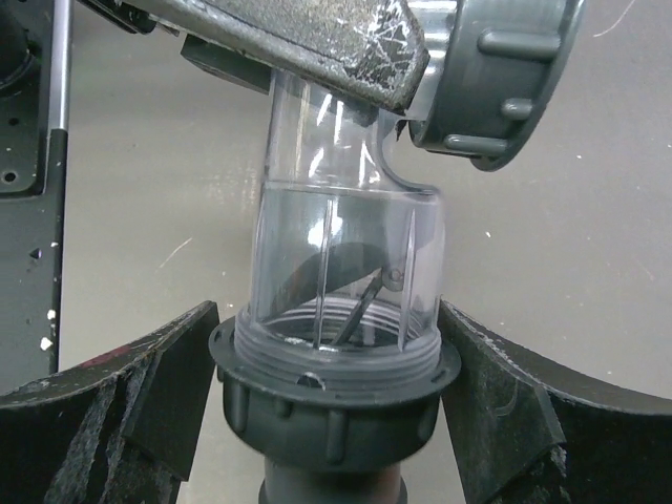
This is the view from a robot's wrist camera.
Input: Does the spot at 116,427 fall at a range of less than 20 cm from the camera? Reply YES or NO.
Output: YES
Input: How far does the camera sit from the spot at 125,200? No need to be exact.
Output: Approx. 27 cm
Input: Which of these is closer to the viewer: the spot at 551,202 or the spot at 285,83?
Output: The spot at 285,83
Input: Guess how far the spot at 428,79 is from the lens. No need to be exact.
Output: Approx. 8 cm
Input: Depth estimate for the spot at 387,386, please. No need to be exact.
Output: Approx. 9 cm
